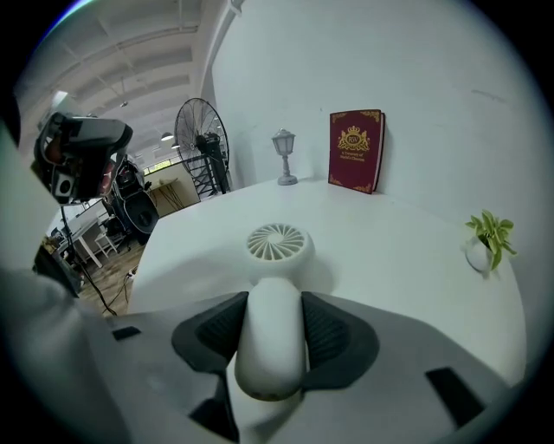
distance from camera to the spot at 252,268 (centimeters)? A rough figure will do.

11 centimeters.

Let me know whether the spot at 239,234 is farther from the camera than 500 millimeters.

No.

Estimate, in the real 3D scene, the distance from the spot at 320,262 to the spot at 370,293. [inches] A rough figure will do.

3 inches.

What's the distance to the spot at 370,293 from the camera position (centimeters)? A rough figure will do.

11 centimeters.

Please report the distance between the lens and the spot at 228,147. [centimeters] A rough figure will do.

136 centimeters.

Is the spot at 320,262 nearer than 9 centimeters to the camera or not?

No.

